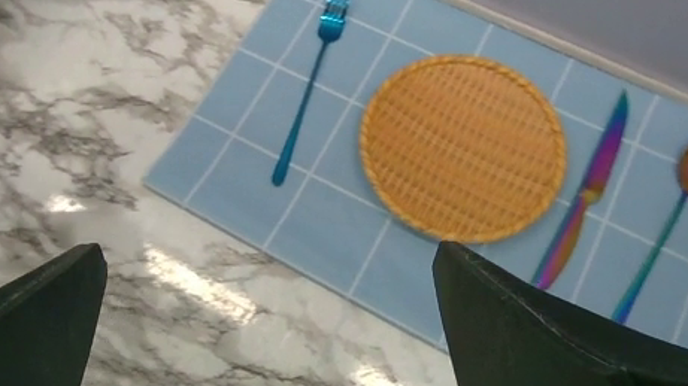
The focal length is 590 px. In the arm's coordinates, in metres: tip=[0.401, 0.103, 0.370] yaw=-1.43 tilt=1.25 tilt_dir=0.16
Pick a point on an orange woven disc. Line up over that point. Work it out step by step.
Orange woven disc: pixel (460, 134)
Going straight down, the gripper lands at: (301, 365)
Offset right in the image ≈ 0.146 m
Offset up in the image ≈ 0.197 m
Image right, in the arm's axes = (cos(yaw), sin(yaw)) = (cos(-1.43), sin(-1.43)) = (0.140, -0.990)
Image up, in the arm's axes = (-sin(yaw), cos(yaw)) = (0.990, 0.140)
Move = offset right × image right + offset up × image up = 0.146 × (0.140, -0.990) + 0.197 × (0.990, 0.140) = (0.215, -0.117) m
Target = tip + move = (0.401, 0.103) + (0.215, -0.117) = (0.616, -0.014) m
Distance to move = √(0.215² + (-0.117)²) = 0.245 m
Already lined up (within 0.02 m)? 0.245 ≥ 0.02, so no
